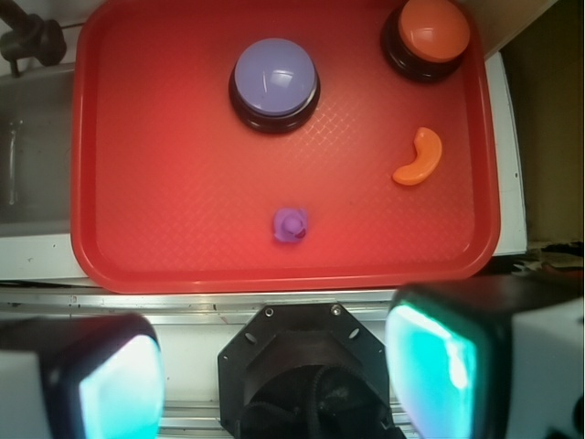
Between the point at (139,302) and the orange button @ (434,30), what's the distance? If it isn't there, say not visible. 0.379 m
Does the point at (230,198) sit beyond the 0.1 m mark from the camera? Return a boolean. true
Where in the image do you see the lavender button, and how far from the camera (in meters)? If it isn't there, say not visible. (275,77), 0.259 m
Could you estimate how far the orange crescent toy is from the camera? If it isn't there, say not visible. 0.281 m
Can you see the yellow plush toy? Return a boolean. false
